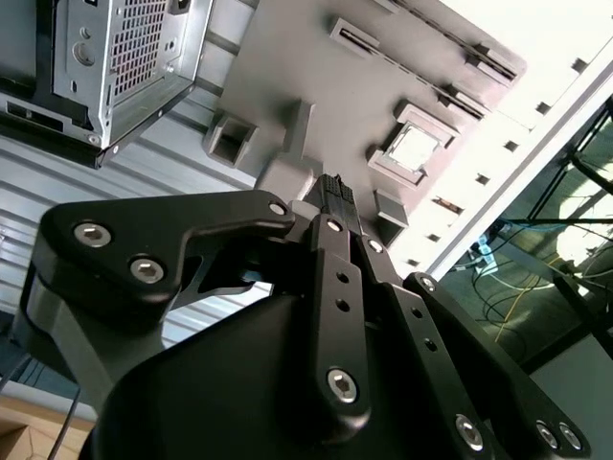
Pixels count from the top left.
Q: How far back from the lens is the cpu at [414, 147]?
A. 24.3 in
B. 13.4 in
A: B
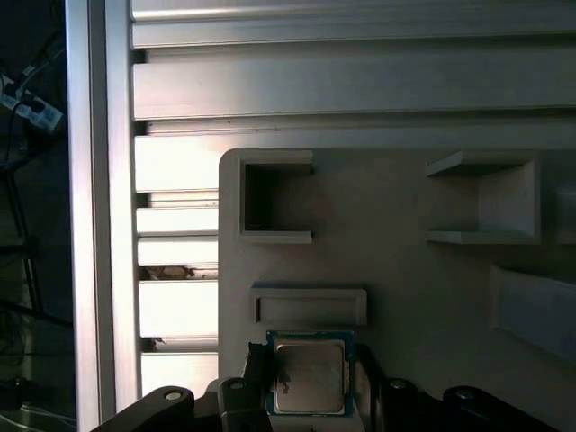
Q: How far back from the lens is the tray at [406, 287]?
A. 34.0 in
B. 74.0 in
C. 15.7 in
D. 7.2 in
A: D
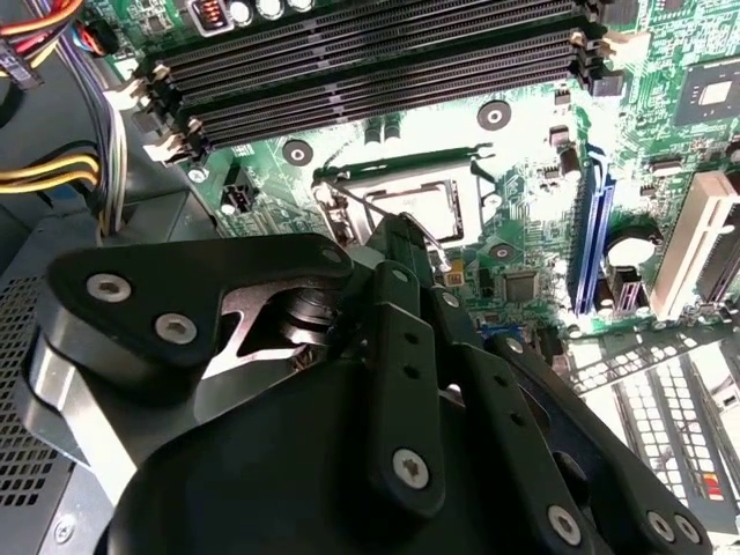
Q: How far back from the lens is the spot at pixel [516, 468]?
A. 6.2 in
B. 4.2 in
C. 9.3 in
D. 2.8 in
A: D
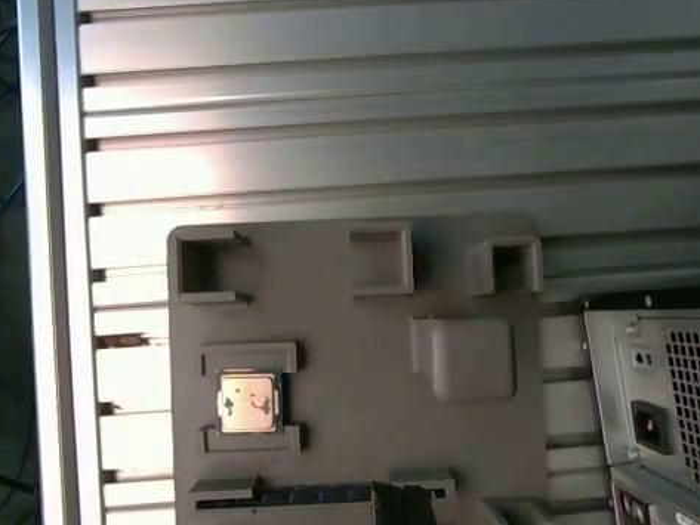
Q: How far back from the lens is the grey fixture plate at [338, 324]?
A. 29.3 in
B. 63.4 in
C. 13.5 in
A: C
